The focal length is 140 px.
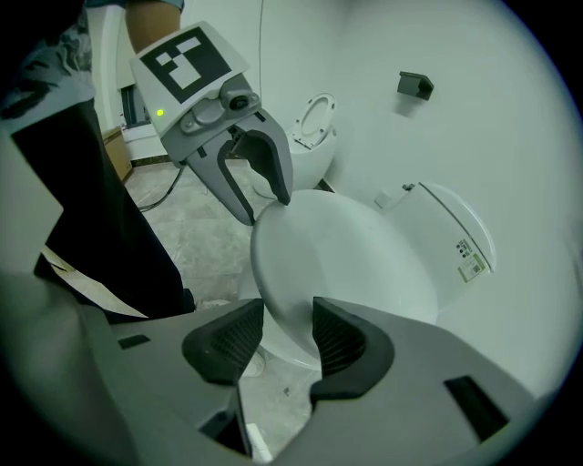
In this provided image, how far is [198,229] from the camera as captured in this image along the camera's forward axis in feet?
2.511

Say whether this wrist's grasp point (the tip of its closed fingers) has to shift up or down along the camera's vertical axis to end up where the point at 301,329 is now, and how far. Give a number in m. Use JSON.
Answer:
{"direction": "down", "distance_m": 0.032}

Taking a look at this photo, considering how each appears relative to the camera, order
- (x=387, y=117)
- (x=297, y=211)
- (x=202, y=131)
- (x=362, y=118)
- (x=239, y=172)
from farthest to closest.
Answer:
(x=239, y=172), (x=362, y=118), (x=387, y=117), (x=297, y=211), (x=202, y=131)

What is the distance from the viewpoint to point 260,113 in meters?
0.120

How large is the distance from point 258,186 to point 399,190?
0.970 m

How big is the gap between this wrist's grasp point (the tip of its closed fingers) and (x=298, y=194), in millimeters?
143

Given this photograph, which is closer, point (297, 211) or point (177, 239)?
point (297, 211)

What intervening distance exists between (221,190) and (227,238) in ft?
2.372

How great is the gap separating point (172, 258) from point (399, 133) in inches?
58.50

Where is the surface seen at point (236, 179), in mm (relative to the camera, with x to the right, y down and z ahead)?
(-488, -485, 1165)

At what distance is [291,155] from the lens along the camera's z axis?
0.834 metres

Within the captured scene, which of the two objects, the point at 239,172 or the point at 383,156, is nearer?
the point at 383,156

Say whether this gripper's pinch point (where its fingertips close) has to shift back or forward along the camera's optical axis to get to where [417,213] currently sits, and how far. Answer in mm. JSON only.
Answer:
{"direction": "forward", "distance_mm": 245}

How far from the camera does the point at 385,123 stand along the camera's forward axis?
64.7 centimetres

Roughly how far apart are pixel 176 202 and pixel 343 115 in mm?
1546

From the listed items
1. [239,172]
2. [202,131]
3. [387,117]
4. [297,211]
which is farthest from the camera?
[239,172]

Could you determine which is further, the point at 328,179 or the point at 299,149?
the point at 328,179

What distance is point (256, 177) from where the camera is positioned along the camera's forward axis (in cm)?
97.3

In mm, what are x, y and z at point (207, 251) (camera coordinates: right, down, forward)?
(-458, 103, 695)

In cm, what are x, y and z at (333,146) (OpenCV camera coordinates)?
(33.0, -65.3, 92.4)

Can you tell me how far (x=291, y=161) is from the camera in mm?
156

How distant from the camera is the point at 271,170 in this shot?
6.29 inches

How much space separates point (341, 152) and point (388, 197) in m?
0.607

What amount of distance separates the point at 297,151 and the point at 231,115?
89.5 centimetres

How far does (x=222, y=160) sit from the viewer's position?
0.121 metres

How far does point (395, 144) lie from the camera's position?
63.3 cm

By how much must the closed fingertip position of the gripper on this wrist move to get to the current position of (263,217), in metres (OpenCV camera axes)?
(-0.022, -0.070, 0.042)
